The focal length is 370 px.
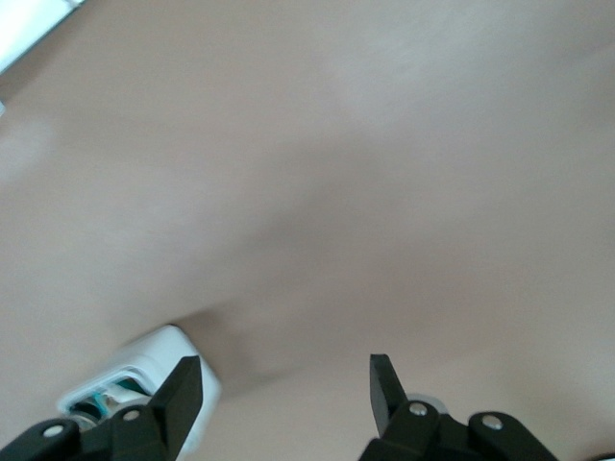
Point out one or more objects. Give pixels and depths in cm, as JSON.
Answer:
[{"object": "bin", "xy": [145, 369], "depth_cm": 48.3}]

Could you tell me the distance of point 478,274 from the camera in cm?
51.4

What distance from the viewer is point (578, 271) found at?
497mm

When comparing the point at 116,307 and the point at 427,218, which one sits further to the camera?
the point at 116,307

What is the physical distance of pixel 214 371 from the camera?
616 mm

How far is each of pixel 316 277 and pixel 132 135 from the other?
0.323 meters

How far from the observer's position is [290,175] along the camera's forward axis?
19.66 inches

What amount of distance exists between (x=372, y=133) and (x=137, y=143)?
0.317 m

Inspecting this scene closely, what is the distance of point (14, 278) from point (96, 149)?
0.906 feet

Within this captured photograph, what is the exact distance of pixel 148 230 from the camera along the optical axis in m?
0.548

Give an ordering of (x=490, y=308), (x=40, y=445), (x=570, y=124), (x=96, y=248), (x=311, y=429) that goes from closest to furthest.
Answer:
(x=40, y=445) → (x=570, y=124) → (x=490, y=308) → (x=96, y=248) → (x=311, y=429)

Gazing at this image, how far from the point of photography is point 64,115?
503 millimetres

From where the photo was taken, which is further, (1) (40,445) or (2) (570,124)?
(2) (570,124)

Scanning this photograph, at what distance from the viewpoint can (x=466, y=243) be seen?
0.503 metres

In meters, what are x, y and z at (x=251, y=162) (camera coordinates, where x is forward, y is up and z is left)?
(0.499, 0.093, 0.079)

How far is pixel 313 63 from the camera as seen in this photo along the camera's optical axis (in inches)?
17.80

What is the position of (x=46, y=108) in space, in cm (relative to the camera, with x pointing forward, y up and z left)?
(50.2, 16.9, 35.9)

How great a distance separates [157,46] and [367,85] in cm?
26.9
